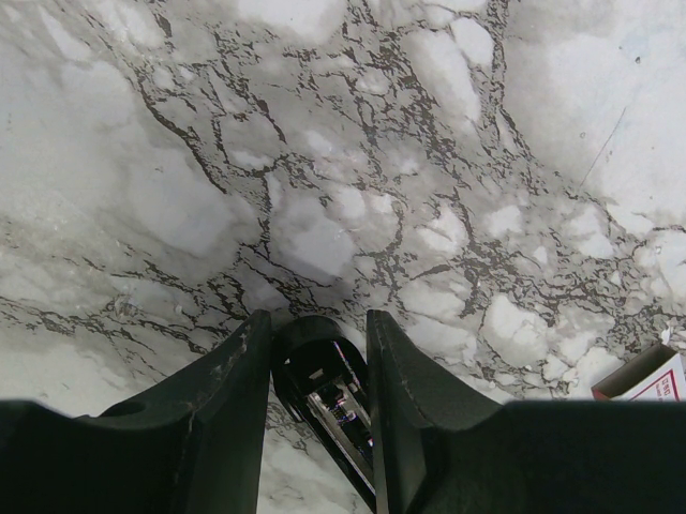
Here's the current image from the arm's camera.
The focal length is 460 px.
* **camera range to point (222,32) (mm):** 125
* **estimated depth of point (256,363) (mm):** 115
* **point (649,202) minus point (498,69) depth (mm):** 34
